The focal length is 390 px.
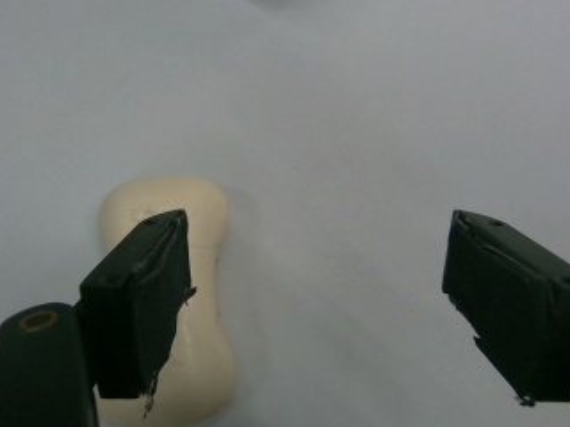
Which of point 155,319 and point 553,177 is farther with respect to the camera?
point 553,177

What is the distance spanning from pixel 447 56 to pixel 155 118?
0.163m

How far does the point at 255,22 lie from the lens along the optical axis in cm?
21.4

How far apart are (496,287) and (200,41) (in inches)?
7.44

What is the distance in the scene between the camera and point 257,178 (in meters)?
0.185

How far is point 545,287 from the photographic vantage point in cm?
6.7

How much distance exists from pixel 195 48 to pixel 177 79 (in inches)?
0.83

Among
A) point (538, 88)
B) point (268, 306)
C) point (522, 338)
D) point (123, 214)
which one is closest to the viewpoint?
point (522, 338)

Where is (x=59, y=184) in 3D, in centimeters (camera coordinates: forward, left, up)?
(17.7, 10.4, 1.4)

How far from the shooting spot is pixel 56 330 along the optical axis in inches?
2.44

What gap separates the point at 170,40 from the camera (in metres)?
0.206

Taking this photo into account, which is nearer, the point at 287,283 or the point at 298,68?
the point at 287,283

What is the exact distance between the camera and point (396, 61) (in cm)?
21.3

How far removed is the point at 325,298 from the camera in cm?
16.9

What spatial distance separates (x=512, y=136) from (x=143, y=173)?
0.621 ft

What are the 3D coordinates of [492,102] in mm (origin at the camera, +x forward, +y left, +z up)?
(210, -113, 61)

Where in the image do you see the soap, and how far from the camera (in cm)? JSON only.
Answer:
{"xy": [205, 342], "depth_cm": 13.2}

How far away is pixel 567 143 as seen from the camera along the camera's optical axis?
20.5cm
